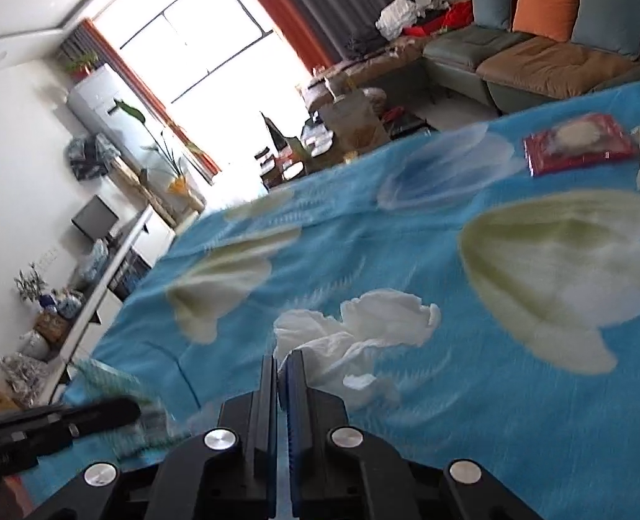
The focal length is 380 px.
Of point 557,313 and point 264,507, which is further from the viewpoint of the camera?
point 557,313

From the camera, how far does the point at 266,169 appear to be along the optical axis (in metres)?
1.25

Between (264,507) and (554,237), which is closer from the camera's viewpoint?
(264,507)

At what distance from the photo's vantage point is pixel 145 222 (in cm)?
268.7

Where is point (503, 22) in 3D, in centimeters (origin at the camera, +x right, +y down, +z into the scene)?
(93.3, -115.7, 144.2)

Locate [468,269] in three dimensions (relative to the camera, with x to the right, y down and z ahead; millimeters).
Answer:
(82, 5, 198)

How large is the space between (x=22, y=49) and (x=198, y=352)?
3.57m

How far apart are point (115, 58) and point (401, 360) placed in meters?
3.89

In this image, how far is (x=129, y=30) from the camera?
2.97m

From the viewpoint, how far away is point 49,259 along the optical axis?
80.81 inches

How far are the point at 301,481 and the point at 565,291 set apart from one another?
0.492ft

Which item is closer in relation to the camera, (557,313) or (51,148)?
(557,313)

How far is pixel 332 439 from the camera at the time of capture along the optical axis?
77mm

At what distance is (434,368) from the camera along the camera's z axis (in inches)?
6.63

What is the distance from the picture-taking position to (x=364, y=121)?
1.05 m

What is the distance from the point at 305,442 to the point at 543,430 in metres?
0.10

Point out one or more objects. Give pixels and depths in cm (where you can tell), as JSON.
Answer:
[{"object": "crumpled white tissue", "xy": [356, 333]}, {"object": "red snack packet", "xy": [579, 144], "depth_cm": 20.6}]

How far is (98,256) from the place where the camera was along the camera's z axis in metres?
2.27
